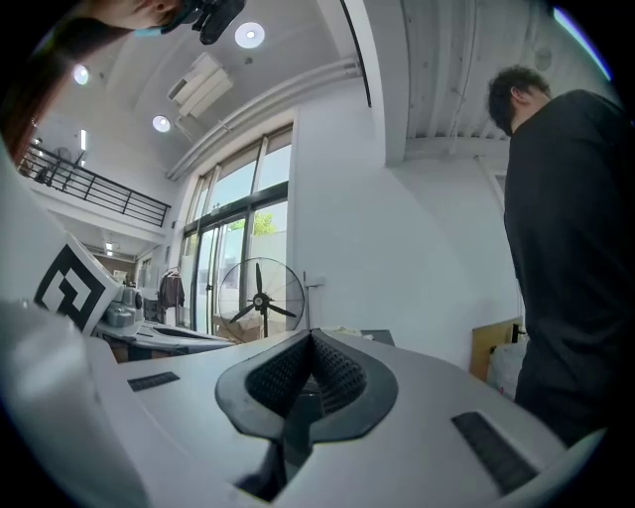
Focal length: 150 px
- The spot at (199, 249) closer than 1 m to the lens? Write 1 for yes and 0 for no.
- 0
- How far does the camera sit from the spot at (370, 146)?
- 1.48 m
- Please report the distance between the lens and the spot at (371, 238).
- 1.30 m
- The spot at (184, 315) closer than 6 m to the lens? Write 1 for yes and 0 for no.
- 1
